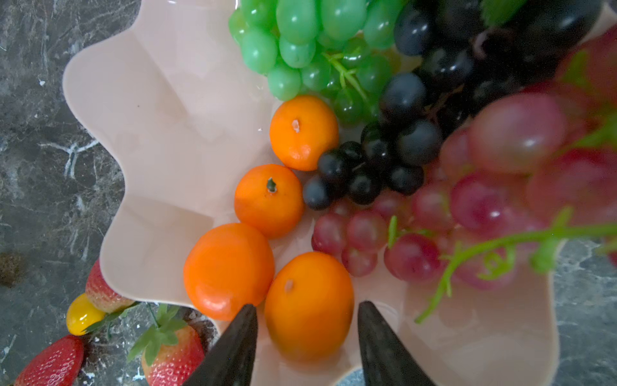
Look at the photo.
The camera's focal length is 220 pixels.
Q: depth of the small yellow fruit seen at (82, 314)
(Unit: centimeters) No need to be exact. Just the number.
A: 18
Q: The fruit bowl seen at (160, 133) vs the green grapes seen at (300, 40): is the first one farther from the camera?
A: yes
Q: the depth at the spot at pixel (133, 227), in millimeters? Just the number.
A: 120
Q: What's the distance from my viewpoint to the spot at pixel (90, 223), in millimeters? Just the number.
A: 203
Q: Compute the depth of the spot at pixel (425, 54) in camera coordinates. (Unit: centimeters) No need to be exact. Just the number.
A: 8
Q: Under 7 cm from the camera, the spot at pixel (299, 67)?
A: no
